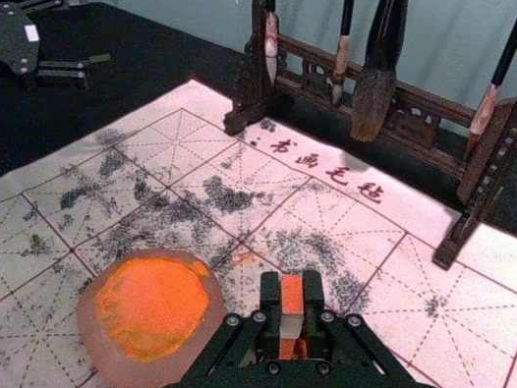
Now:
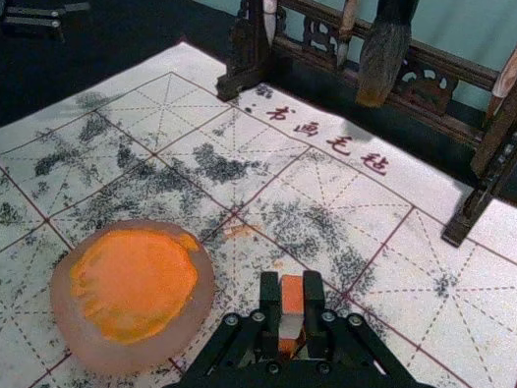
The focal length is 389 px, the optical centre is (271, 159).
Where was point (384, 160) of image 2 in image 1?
[379, 189]
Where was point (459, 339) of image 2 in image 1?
[447, 356]
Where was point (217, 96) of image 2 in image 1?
[225, 131]
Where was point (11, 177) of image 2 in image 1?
[39, 210]
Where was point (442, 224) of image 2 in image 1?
[433, 248]
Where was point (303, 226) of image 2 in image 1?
[304, 252]
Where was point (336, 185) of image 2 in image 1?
[335, 213]
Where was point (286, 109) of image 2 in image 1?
[288, 142]
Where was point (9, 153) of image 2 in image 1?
[36, 188]
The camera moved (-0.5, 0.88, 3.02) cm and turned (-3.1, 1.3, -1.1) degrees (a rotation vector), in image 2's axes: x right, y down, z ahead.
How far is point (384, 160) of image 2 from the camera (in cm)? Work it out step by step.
Match in image 1: (379, 189)
Lens distortion: small
Corrected for the turn = (379, 189) rotated by (3.1, -1.3, 1.1) degrees = (369, 170)
Shift in x = 369 - 384 = -15 px
Pixels from centre = 369 - 271 = 98 px
Depth = (focal length * move right - pixels from centre * move ahead) / shift = (389 * (-0.5) - 98 * 3.02) / (-15) = (-194.5 - 295.96) / (-15) = -490.46 / (-15) = 32.7 cm
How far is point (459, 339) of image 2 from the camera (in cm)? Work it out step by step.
Match in image 1: (447, 356)
Lens distortion: small
Corrected for the turn = (447, 356) rotated by (3.1, -1.3, 1.1) degrees = (429, 332)
Shift in x = 429 - 459 = -30 px
Pixels from centre = 429 - 271 = 158 px
Depth = (focal length * move right - pixels from centre * move ahead) / shift = (389 * (-0.5) - 158 * 3.02) / (-30) = (-194.5 - 477.16) / (-30) = -671.66 / (-30) = 22.4 cm
